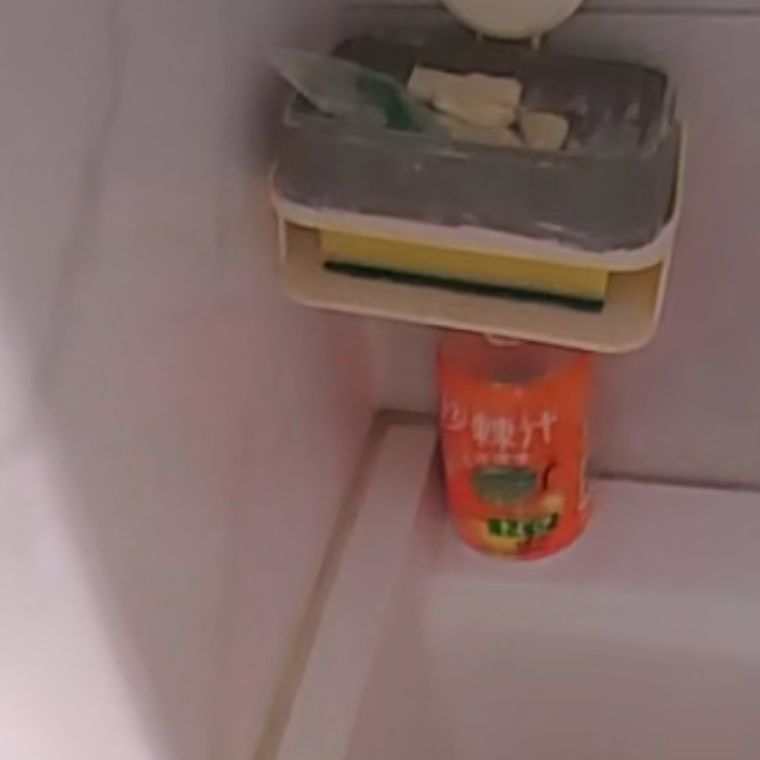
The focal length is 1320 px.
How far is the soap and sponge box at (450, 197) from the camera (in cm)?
44.0
